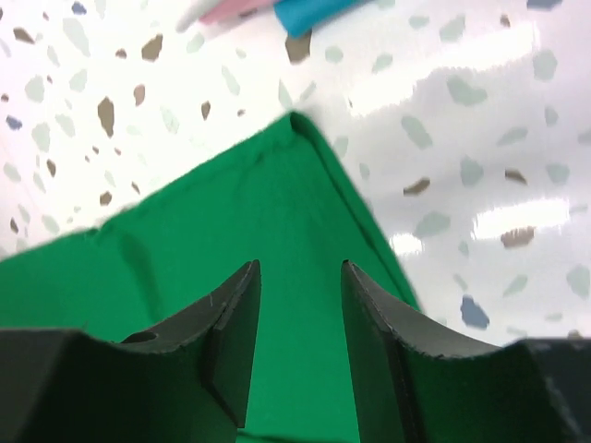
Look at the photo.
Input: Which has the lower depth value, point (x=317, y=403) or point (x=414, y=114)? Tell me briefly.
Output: Of the two, point (x=317, y=403) and point (x=414, y=114), the one nearest the camera is point (x=414, y=114).
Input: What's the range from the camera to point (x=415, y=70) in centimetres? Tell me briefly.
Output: Point (x=415, y=70) has a depth from the camera of 17.1 cm.
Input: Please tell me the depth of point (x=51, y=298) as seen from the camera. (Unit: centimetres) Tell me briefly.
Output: Point (x=51, y=298) has a depth from the camera of 31.9 cm.
